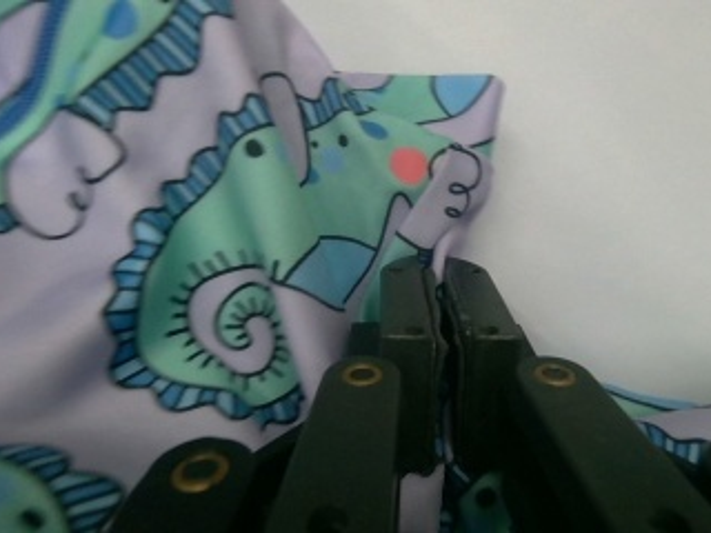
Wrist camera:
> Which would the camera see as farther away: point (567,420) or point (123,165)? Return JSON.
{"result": "point (123,165)"}
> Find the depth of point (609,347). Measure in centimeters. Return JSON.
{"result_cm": 11.5}
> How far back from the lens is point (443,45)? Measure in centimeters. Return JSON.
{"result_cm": 13.7}
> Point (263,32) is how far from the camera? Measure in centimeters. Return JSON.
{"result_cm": 11.2}
